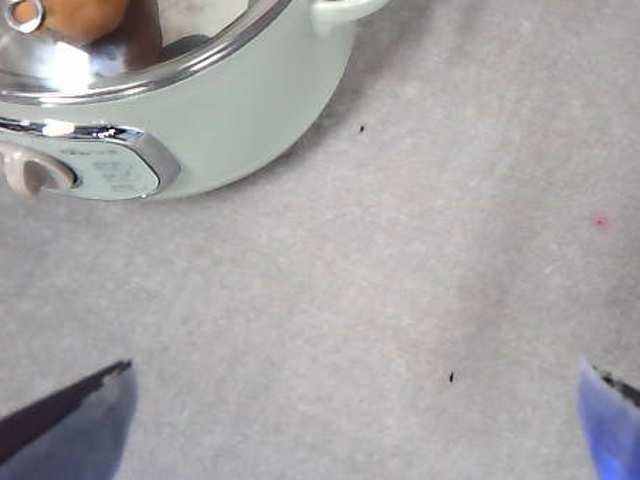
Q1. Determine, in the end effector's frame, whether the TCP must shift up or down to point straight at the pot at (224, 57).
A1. In the tool frame, the vertical direction toward the pot at (224, 57) is up.

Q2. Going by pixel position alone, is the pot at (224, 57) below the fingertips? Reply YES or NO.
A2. NO.

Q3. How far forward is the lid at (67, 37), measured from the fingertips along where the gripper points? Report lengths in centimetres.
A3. The approach depth from the fingertips to the lid at (67, 37) is about 23.9 centimetres.

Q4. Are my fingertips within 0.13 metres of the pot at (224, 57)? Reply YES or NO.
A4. NO.

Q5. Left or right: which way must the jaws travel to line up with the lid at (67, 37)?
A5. In the photo, the lid at (67, 37) is found to the left of the gripper.

